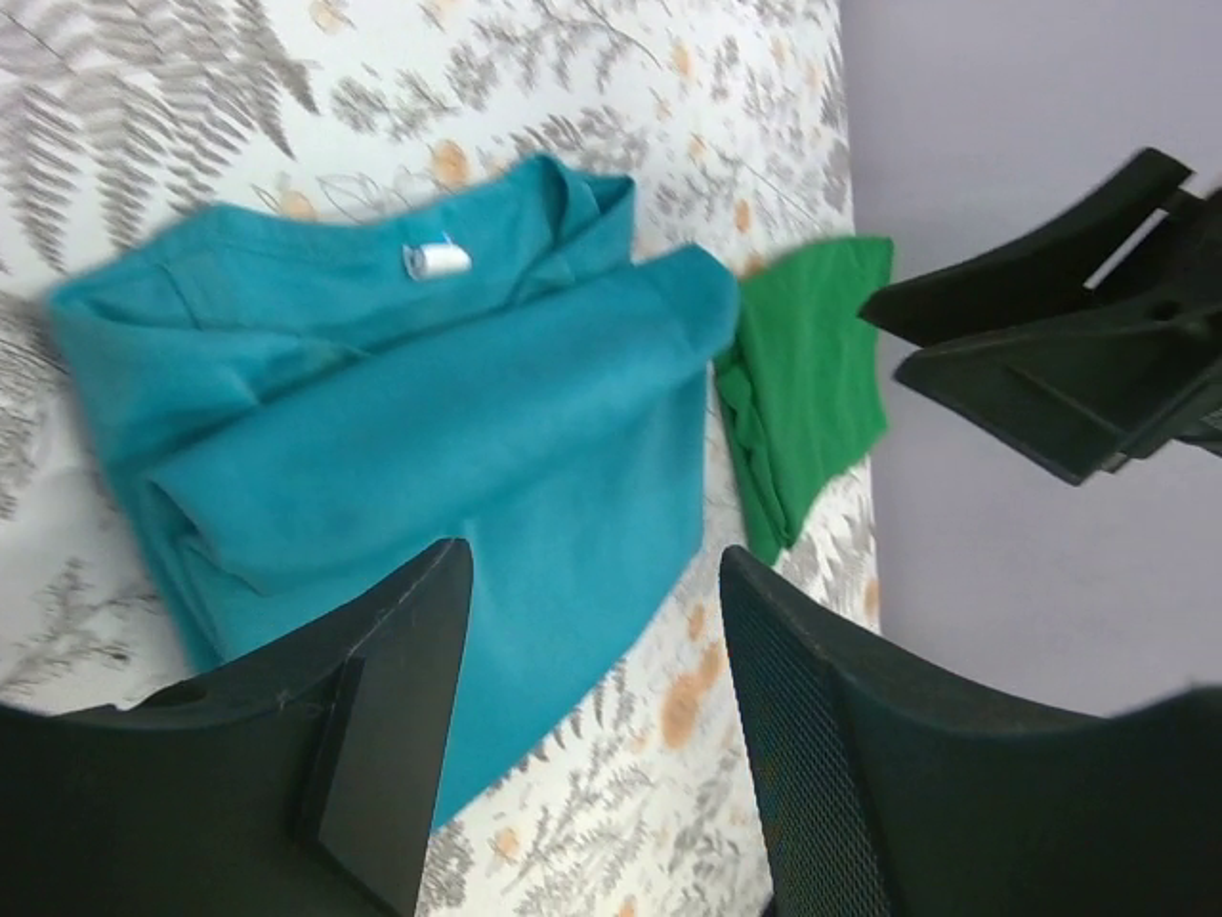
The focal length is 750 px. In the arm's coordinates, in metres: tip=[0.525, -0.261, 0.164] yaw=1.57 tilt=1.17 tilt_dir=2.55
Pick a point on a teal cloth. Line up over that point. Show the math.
Teal cloth: at (308, 411)
Where the gripper would land: (341, 529)
Error right in the image ≈ 0.001 m
Error up in the image ≈ 0.032 m
Image right, in the arm's axes = (cos(yaw), sin(yaw)) = (cos(1.57), sin(1.57)) = (0.001, 1.000)
Image up, in the arm's axes = (-sin(yaw), cos(yaw)) = (-1.000, 0.001)
Move = error right × image right + error up × image up = 0.001 × (0.001, 1.000) + 0.032 × (-1.000, 0.001) = (-0.032, 0.001) m
New position = tip + move = (0.525, -0.261) + (-0.032, 0.001) = (0.493, -0.260) m
Distance to move = √((-0.032)² + 0.001²) = 0.032 m
Already lined up (within 0.02 m)? 0.032 ≥ 0.02, so no
